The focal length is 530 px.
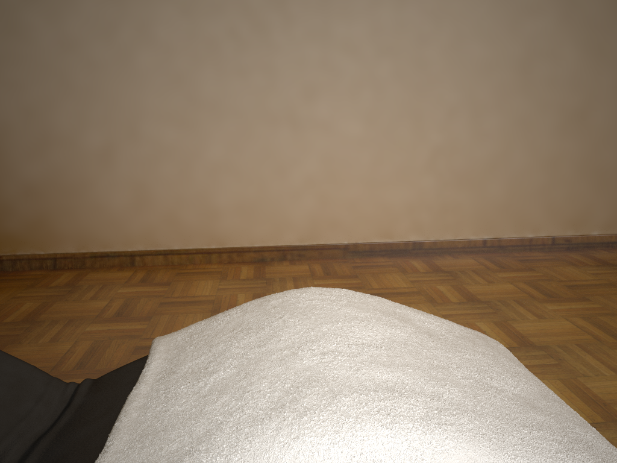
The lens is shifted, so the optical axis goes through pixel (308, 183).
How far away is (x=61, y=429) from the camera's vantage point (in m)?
0.96

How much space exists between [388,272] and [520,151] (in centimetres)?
121

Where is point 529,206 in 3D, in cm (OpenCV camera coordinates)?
(145, 15, 349)

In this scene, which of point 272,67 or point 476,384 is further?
point 272,67

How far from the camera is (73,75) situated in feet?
10.3

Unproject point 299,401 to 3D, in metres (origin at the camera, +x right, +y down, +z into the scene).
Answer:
(-0.01, 0.29, 0.71)

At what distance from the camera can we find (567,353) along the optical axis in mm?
1992

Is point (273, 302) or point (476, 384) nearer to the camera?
point (476, 384)

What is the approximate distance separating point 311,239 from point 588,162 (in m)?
1.88

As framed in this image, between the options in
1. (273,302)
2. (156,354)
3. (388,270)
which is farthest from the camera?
(388,270)

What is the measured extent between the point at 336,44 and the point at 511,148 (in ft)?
4.29

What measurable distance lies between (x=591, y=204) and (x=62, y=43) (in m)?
3.47

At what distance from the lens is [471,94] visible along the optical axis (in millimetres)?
3365

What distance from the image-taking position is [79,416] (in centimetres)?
98

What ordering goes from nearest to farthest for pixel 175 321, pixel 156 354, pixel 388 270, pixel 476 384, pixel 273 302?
pixel 476 384, pixel 156 354, pixel 273 302, pixel 175 321, pixel 388 270

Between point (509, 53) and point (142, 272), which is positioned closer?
point (142, 272)

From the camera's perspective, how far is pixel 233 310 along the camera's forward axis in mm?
1150

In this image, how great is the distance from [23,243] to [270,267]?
4.94ft

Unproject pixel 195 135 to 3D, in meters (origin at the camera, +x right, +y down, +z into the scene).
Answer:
(-0.69, -0.29, 3.24)

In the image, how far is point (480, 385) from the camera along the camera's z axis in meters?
0.86

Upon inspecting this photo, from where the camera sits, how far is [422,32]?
10.8 ft

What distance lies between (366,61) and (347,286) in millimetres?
1380

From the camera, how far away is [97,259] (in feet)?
10.7
